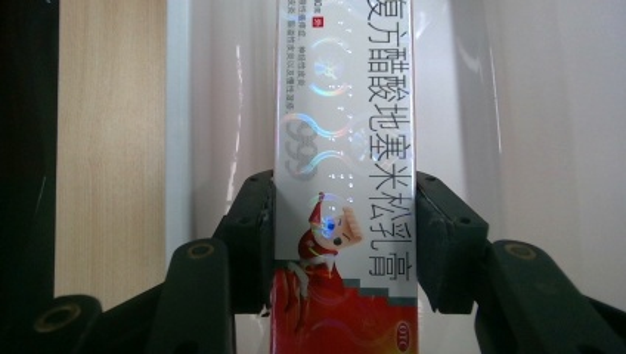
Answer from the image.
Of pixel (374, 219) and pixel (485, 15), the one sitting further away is pixel (485, 15).
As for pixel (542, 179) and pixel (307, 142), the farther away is pixel (542, 179).
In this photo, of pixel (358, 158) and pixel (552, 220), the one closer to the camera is pixel (358, 158).
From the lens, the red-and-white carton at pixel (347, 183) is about 9 cm away.
